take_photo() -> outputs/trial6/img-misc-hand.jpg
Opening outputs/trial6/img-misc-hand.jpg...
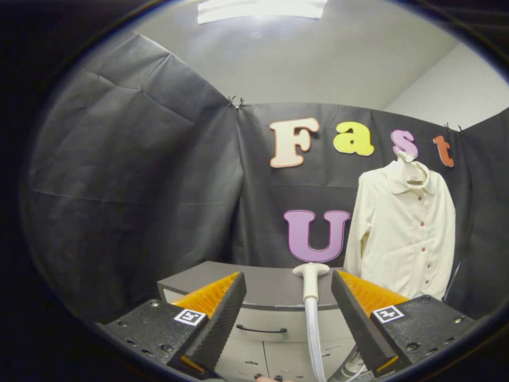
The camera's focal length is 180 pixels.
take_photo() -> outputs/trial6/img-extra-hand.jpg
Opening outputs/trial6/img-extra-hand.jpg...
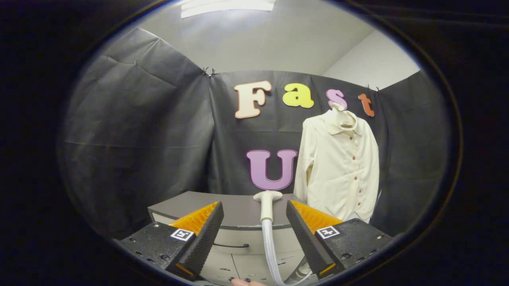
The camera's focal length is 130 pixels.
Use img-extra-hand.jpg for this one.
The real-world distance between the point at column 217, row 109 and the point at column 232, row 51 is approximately 170 cm.
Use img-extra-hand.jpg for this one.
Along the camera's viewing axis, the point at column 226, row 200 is 48 cm out.
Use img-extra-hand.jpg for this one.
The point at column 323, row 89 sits 89 cm from the camera.
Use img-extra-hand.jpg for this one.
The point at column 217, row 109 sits 84 cm from the camera.
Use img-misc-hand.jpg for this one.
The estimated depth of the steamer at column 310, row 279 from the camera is 34 cm.
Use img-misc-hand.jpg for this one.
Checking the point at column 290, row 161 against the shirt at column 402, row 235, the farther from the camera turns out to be the point at column 290, row 161.
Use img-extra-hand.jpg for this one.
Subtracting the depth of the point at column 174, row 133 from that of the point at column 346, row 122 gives -8 cm.
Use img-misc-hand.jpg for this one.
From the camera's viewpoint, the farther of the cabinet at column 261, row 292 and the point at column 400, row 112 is the point at column 400, row 112.
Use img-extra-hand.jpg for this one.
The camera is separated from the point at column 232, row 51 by 157 cm.
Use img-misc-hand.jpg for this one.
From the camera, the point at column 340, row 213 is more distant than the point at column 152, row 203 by 19 cm.
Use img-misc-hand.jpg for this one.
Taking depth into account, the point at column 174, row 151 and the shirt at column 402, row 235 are 84 cm apart.
